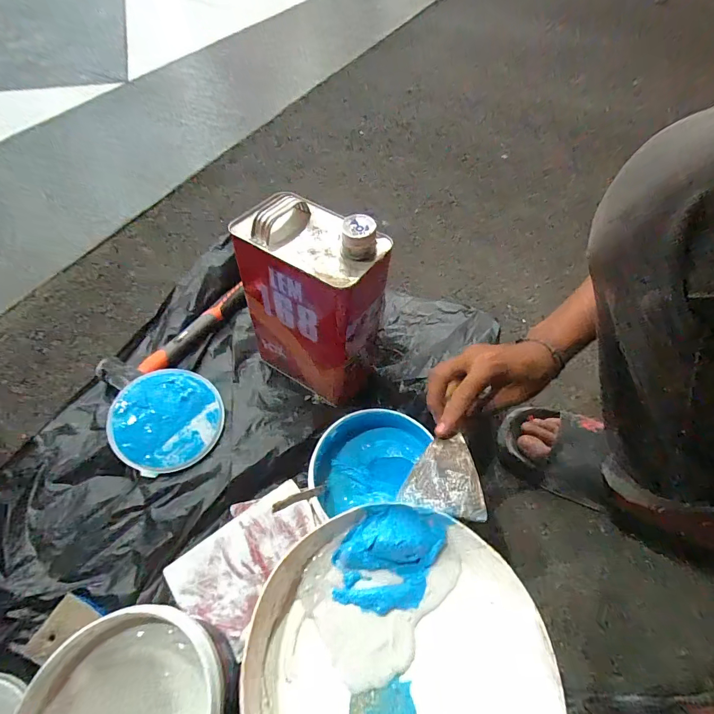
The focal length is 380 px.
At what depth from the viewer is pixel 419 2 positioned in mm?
2002

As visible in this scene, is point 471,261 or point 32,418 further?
point 471,261

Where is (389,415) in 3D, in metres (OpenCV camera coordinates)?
(0.037, 0.067, 0.436)

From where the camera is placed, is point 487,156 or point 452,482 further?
point 487,156

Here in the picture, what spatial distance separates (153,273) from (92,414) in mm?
297

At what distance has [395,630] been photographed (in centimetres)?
28.4

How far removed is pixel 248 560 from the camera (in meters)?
0.45

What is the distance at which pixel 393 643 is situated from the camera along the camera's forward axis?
280 mm

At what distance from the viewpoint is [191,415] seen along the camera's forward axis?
0.52m

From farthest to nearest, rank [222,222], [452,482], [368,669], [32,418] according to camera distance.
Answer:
1. [222,222]
2. [32,418]
3. [452,482]
4. [368,669]

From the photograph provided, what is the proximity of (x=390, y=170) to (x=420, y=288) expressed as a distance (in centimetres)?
40.4

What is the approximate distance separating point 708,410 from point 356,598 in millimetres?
310

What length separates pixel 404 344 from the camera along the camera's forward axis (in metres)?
0.60

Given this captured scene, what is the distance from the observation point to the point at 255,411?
54.4cm

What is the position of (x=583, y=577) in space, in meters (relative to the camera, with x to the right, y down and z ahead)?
(0.284, 0.277, 0.476)

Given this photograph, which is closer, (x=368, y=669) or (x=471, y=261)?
(x=368, y=669)

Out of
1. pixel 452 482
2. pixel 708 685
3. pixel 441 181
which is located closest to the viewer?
pixel 452 482

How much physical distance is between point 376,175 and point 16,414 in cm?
83.5

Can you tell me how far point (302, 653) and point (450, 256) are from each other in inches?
27.89

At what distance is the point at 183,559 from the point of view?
0.44 meters

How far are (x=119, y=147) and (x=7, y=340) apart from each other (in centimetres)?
54.6

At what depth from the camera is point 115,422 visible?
1.638ft

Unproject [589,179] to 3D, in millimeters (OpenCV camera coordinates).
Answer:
(600, -457, 978)
